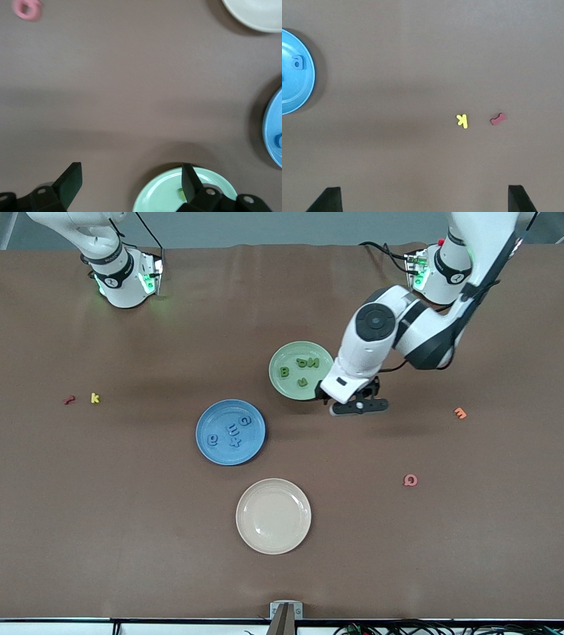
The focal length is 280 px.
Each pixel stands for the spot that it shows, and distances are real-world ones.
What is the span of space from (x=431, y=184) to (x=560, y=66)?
41.0cm

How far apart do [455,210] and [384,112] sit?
0.30 meters

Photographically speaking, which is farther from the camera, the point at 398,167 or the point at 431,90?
the point at 398,167

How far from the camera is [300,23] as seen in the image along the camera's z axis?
636mm

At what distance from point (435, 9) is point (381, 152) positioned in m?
0.35

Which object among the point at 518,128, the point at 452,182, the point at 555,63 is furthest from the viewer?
the point at 452,182

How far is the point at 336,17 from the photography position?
625 mm

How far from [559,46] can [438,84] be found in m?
0.28

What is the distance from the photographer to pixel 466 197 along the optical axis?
2.294 ft

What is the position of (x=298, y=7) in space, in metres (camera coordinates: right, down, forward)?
(-0.274, -0.218, 0.627)

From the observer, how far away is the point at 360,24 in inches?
24.56

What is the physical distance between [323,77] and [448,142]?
0.33 metres

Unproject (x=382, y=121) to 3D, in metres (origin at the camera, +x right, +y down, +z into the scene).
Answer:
(-0.093, 0.034, 0.672)

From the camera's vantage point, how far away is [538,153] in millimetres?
656

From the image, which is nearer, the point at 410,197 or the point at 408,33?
the point at 408,33

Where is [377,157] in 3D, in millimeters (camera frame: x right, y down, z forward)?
(-106, 120, 694)

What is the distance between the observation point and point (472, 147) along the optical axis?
0.67 meters

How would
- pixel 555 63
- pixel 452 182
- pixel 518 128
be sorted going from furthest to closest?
pixel 452 182 → pixel 518 128 → pixel 555 63

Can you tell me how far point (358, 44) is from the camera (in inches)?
24.99

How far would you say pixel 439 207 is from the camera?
2.333 ft

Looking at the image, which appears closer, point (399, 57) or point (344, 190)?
point (399, 57)

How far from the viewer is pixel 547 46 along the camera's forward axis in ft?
1.96

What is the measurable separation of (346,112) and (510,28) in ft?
1.37
